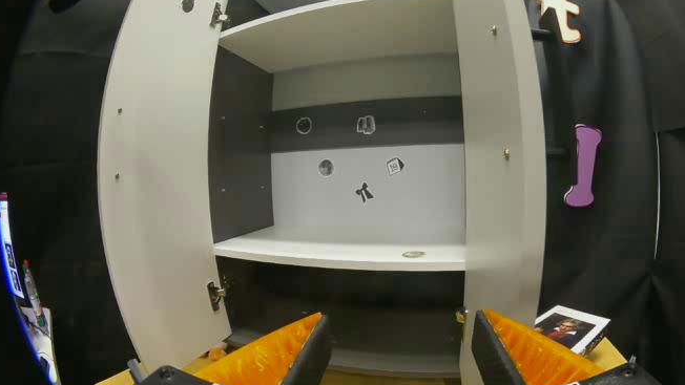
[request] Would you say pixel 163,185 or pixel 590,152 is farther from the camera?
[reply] Pixel 590,152
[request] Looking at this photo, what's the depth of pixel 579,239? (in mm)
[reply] Around 906 millimeters
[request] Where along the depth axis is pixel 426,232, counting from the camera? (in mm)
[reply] Around 708 millimeters
